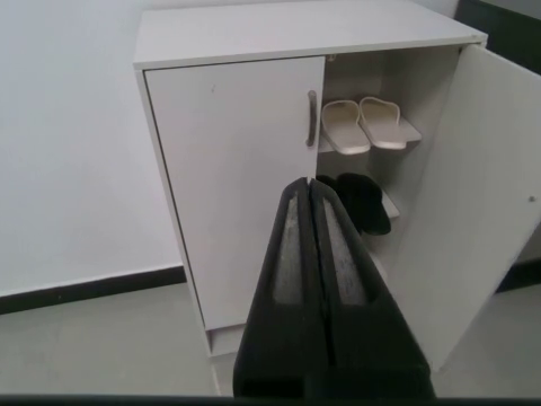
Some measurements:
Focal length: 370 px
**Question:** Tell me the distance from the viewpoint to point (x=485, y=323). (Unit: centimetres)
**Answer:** Around 102 centimeters

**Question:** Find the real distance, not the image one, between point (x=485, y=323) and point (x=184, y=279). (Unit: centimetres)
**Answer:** Around 87 centimeters

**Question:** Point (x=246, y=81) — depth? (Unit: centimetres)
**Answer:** Around 49 centimeters

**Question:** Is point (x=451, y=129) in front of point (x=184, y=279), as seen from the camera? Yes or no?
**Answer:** Yes

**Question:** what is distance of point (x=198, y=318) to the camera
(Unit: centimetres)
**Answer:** Around 79 centimeters

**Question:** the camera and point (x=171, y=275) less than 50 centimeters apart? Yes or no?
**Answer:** No

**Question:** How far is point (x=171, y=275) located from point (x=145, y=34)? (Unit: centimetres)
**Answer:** Around 71 centimeters

